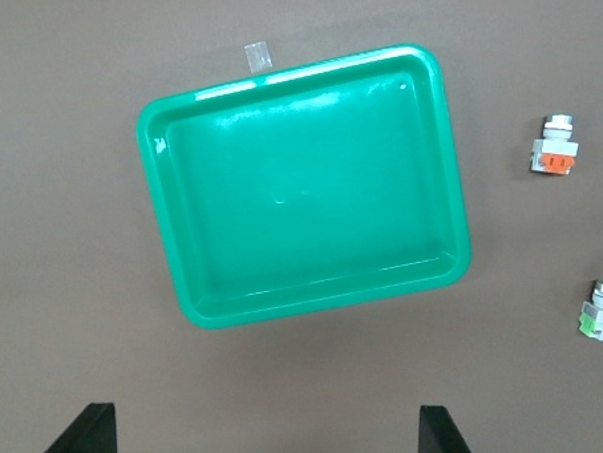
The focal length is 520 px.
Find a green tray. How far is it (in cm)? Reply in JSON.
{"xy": [304, 182], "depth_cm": 57.6}
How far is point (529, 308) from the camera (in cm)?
59.7
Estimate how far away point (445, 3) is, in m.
0.539
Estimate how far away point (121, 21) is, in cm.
55.8
